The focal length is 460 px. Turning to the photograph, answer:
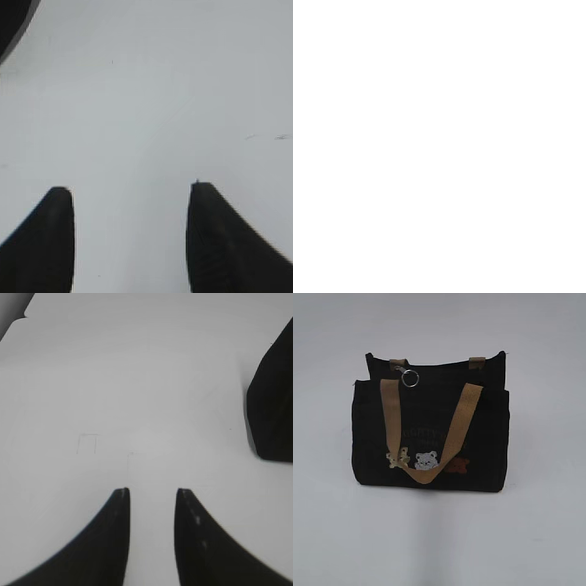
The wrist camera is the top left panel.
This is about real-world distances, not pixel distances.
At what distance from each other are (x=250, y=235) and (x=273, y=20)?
429 millimetres

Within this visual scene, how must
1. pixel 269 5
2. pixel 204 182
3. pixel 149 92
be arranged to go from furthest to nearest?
pixel 269 5
pixel 149 92
pixel 204 182

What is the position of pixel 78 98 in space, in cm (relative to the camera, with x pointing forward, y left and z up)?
(41.3, 6.2, 4.4)

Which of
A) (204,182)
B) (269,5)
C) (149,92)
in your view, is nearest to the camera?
(204,182)

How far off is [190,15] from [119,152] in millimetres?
186

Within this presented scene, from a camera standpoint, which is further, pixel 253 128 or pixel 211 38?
pixel 211 38

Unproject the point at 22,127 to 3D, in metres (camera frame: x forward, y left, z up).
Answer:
(0.393, 0.108, 0.017)

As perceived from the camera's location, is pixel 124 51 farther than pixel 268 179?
Yes

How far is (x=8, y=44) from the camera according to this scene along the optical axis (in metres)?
0.440

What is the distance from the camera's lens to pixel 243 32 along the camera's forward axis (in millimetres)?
470

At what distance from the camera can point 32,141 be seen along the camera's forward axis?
0.386m

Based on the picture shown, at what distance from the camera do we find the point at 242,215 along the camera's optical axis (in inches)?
14.23

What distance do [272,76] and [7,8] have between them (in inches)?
10.11

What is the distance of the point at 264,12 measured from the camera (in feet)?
1.600

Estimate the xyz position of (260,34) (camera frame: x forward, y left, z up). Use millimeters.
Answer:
(470, -118, 116)

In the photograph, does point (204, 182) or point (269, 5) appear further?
point (269, 5)

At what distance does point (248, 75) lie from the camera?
43.9cm

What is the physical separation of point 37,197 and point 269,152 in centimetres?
19.6

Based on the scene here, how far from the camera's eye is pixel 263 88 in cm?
43.0

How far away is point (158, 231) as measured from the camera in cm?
35.1

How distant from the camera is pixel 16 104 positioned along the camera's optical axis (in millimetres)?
406

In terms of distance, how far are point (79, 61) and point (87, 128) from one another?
7.9 centimetres

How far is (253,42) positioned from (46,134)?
0.228 metres
